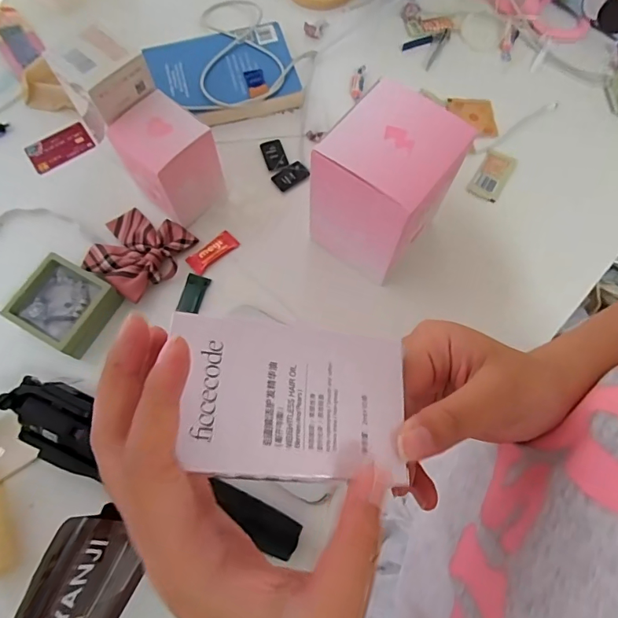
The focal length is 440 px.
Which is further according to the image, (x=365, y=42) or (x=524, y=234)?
(x=365, y=42)

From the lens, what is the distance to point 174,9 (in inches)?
30.00

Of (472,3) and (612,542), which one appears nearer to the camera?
(612,542)

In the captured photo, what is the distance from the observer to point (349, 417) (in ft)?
0.593

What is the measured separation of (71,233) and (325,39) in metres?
0.478

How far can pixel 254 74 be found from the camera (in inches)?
25.02

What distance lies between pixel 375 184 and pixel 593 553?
31.8cm

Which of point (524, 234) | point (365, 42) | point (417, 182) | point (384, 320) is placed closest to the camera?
point (417, 182)

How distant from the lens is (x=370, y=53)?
0.684m

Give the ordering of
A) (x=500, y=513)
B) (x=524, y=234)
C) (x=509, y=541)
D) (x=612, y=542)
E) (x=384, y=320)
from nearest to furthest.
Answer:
(x=612, y=542) < (x=509, y=541) < (x=500, y=513) < (x=384, y=320) < (x=524, y=234)

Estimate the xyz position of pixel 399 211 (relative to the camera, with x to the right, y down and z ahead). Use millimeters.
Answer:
(82, -89, 405)

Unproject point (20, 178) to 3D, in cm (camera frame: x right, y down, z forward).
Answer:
(-39.2, -17.8, 60.3)

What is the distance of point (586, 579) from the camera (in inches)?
6.48

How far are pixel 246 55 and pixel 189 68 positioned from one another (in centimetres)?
8.5

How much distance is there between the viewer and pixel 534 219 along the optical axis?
605 mm

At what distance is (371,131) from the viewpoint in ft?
1.395

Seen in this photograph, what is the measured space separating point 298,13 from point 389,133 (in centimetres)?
43.4

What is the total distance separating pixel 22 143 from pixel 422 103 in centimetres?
55.0

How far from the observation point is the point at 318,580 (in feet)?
0.491

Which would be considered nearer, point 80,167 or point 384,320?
point 384,320

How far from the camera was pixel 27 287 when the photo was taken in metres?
0.508

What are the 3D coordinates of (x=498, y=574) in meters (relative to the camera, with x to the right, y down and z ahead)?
(0.085, 0.119, 0.200)

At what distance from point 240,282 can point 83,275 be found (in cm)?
18.1
